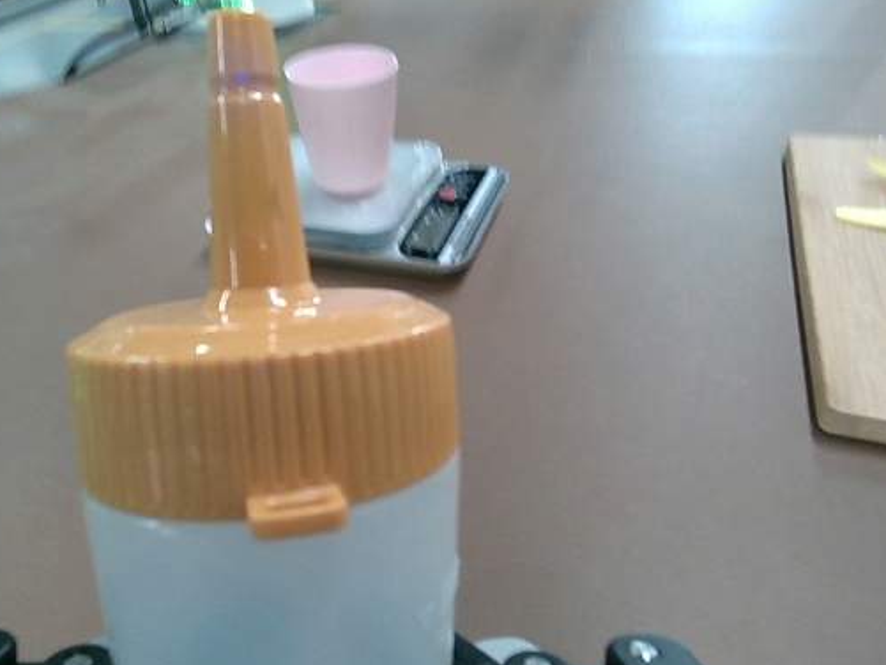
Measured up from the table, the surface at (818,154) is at 1.6cm.
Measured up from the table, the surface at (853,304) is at 1.6cm.
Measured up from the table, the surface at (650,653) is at 15.9cm.
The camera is 26.4cm above the table.
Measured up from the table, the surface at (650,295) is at 0.0cm.
